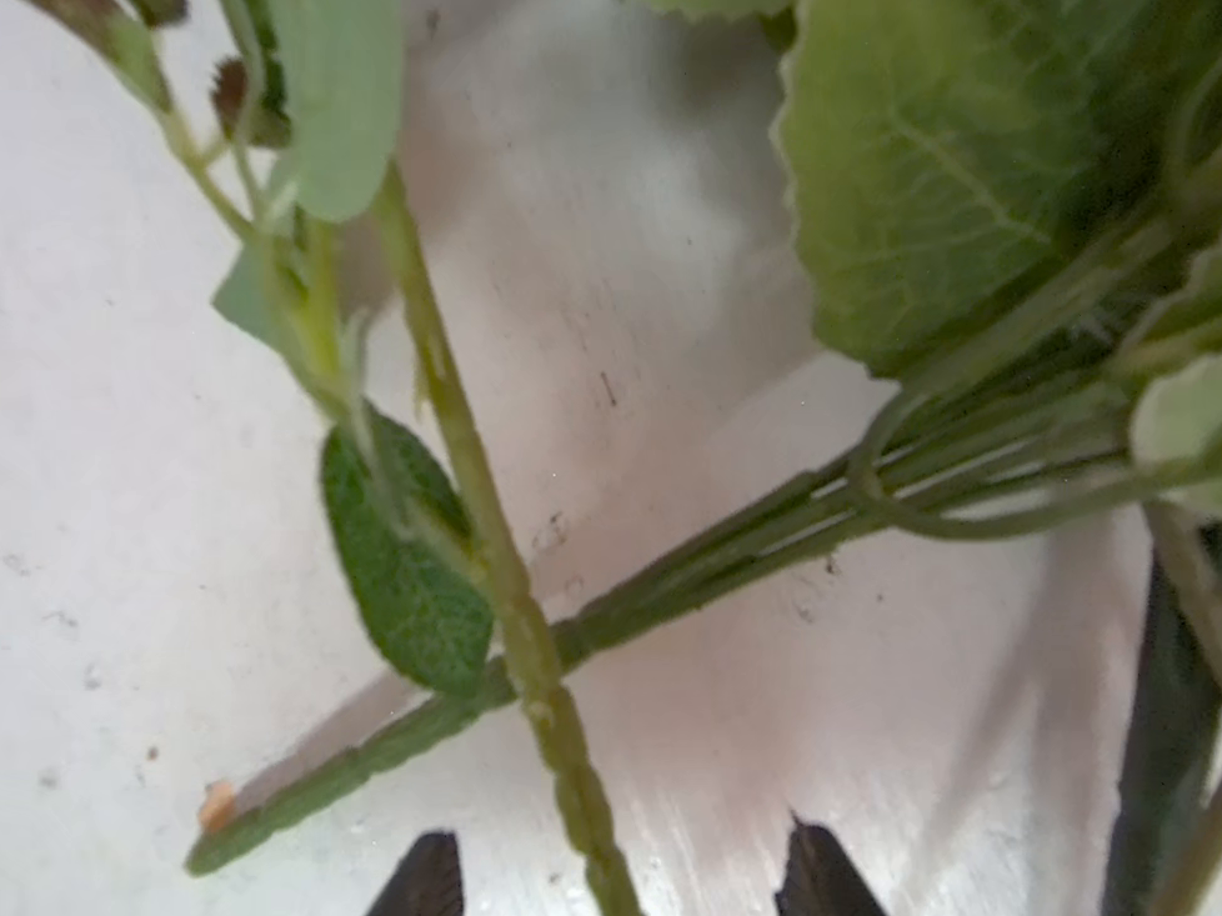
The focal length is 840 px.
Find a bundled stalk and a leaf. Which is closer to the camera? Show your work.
Bundled stalk: at (705, 559), depth ≈ 12.4 cm
Leaf: at (405, 584), depth ≈ 9.2 cm
Comparison: 9.2 < 12.4
Answer: leaf
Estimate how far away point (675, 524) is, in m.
0.124
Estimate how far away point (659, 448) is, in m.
0.125
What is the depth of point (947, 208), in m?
0.083
